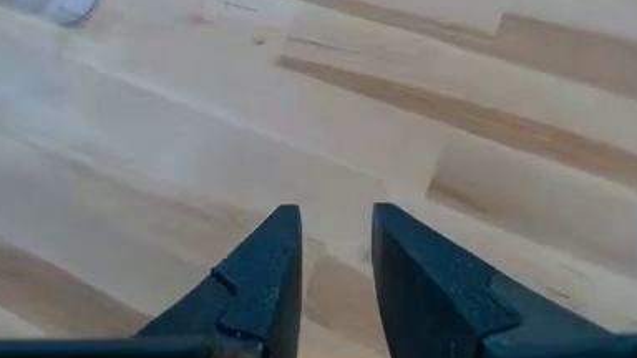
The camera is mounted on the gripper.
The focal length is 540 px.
What's the depth to point (272, 37)?
The camera sees point (272, 37) at a depth of 33.2cm.
I'm wondering how far point (430, 178) is from point (588, 179).
Straight-line distance, point (588, 179) to point (430, 178): 8.0cm.
Any idea how far point (445, 48) is from point (548, 275)?
Point (548, 275) lies at a distance from point (445, 48) of about 13.5cm.
Would point (445, 48) be farther from the viewpoint than point (238, 342)? True or false?
True.
I'm trying to tell which is farther from the camera, point (70, 100) or point (548, 275).
Depth comparison of point (70, 100) and point (548, 275): the farther is point (70, 100).
Roughly how far is point (70, 100) from point (272, 37) in the actual scene?
Straight-line distance, point (70, 100) to point (272, 37): 15.3cm.
Estimate the distance from the camera to point (588, 179).
The depth of point (588, 179) is 28.9cm.
